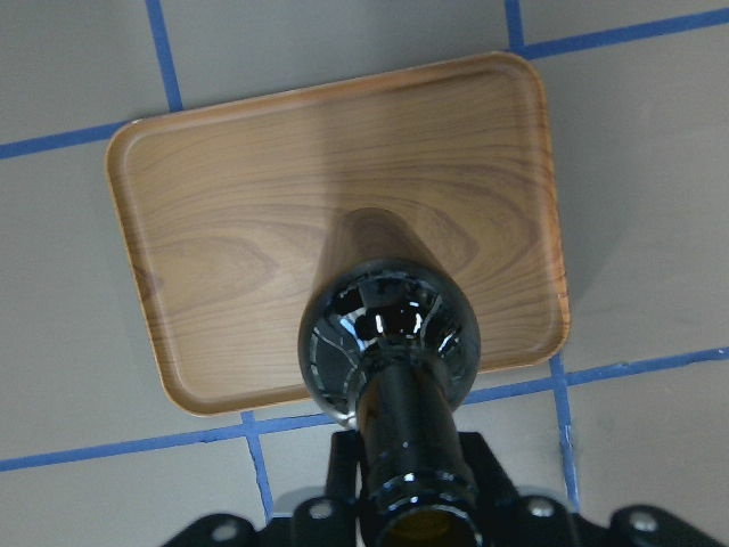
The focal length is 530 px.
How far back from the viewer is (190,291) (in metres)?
0.396

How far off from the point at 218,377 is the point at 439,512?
12.69 inches

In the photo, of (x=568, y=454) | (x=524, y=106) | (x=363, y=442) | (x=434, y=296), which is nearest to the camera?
(x=363, y=442)

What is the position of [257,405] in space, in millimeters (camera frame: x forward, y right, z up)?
(406, -86, -102)

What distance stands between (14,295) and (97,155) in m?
0.128

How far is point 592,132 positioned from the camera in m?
0.373

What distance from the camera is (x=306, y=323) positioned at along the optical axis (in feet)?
0.656

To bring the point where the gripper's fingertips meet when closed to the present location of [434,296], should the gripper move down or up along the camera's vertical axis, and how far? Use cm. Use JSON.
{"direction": "up", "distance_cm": 4.9}

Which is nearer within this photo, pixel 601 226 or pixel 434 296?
pixel 434 296

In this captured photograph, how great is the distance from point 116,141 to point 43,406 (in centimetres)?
22.0

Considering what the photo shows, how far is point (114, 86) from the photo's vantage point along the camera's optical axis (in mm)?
373

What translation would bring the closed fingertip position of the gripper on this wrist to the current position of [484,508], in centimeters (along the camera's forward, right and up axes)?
(-3.8, 1.5, 0.4)

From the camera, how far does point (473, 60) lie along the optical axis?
14.20 inches

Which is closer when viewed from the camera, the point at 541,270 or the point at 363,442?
the point at 363,442

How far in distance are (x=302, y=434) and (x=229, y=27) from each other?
1.005 feet

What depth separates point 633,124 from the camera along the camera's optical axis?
0.372 meters

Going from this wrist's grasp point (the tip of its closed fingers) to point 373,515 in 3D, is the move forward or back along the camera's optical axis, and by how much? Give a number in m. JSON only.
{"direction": "back", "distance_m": 0.042}

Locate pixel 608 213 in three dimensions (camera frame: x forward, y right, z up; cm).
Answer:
(38.3, 17.4, 4.3)

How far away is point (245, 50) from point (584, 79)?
23.7 cm

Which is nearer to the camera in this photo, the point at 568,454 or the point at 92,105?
the point at 92,105

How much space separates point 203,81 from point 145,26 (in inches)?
2.11

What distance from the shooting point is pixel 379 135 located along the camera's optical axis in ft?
1.221

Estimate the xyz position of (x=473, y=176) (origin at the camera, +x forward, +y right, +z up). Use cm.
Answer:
(37.6, 7.4, 6.9)

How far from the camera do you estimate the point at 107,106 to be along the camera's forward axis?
1.231 ft

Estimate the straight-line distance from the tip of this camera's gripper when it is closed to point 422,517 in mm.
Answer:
44

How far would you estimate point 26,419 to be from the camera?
0.420 meters

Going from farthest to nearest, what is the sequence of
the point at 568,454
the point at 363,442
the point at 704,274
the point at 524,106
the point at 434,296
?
the point at 568,454 → the point at 704,274 → the point at 524,106 → the point at 434,296 → the point at 363,442
